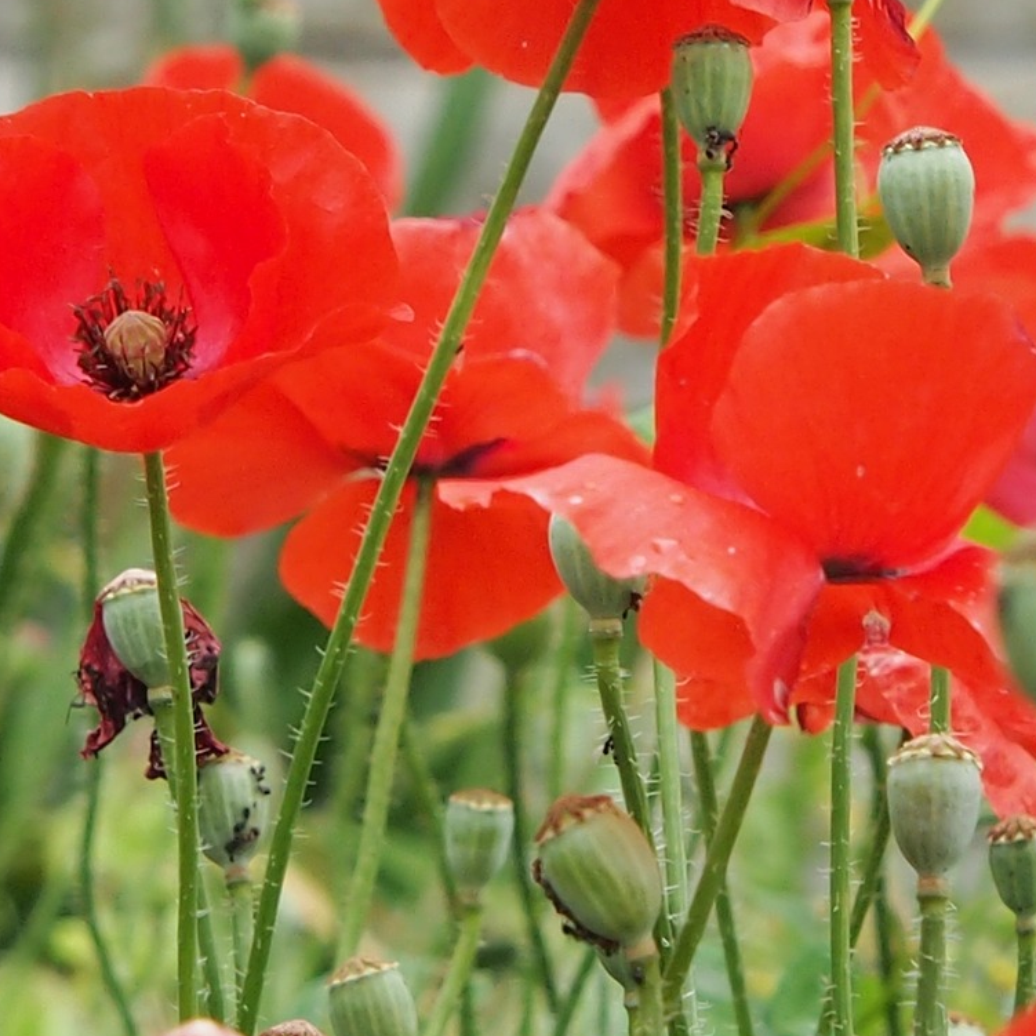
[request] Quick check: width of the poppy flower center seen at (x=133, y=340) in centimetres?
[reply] 1.7
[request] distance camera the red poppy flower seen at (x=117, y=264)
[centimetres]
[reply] 53.6
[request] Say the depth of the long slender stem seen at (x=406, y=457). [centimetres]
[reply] 47.5
